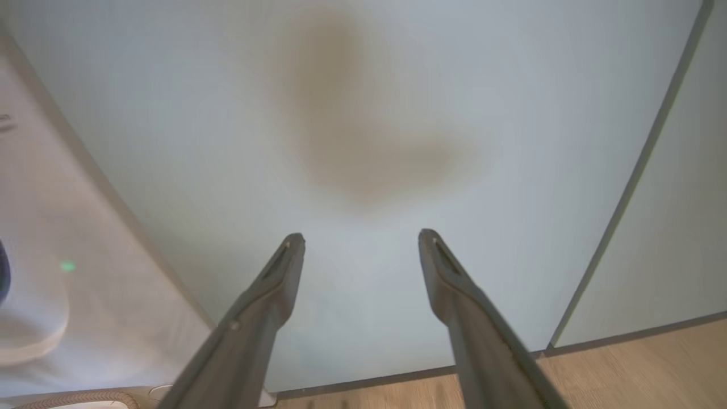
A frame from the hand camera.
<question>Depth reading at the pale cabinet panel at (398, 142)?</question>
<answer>19.3 centimeters</answer>
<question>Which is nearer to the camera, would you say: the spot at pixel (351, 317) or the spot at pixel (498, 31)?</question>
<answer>the spot at pixel (498, 31)</answer>
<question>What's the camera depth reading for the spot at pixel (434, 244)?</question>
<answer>9.6 centimeters</answer>
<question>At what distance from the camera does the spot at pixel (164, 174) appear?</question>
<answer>18.7 centimeters</answer>
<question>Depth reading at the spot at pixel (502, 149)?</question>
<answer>20.4 centimeters</answer>
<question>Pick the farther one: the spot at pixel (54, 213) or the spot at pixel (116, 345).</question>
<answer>the spot at pixel (116, 345)</answer>
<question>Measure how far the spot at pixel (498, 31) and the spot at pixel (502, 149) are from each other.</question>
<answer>8.0 centimeters</answer>
